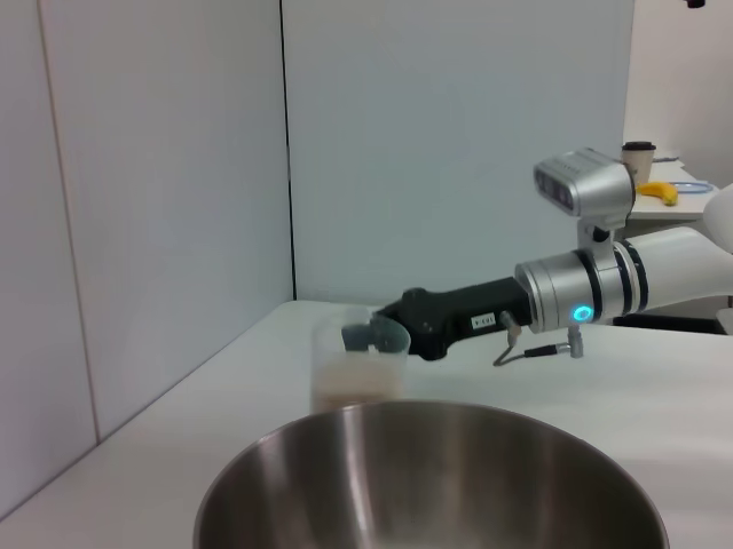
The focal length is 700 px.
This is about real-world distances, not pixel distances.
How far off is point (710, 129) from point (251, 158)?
1.950 metres

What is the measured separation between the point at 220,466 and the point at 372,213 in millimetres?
417

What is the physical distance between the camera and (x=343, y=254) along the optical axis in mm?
902

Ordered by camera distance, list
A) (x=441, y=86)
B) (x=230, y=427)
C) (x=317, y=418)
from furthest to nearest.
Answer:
(x=441, y=86), (x=230, y=427), (x=317, y=418)

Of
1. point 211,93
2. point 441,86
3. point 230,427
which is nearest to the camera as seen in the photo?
point 230,427

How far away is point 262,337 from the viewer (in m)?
0.804

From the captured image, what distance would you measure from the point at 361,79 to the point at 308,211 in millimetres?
179

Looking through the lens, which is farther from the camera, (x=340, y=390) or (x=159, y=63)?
(x=159, y=63)

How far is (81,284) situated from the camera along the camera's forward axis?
541mm

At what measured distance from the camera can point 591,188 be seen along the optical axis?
1.588 feet

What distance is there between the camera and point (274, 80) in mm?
826

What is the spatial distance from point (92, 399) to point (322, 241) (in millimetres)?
405

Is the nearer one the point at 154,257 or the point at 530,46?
the point at 154,257

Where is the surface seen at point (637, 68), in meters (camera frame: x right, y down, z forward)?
(0.885, -0.668, 2.239)

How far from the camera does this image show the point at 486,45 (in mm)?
769

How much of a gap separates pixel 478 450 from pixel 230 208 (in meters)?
0.440

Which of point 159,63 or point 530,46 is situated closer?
point 159,63

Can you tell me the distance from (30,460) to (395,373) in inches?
10.66

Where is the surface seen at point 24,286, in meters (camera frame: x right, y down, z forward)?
(-0.230, 0.006, 0.486)

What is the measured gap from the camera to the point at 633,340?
764 millimetres

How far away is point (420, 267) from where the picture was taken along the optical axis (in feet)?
2.865

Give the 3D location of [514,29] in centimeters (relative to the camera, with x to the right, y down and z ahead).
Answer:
(16.7, -26.7, 75.5)

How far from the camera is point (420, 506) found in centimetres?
41.6
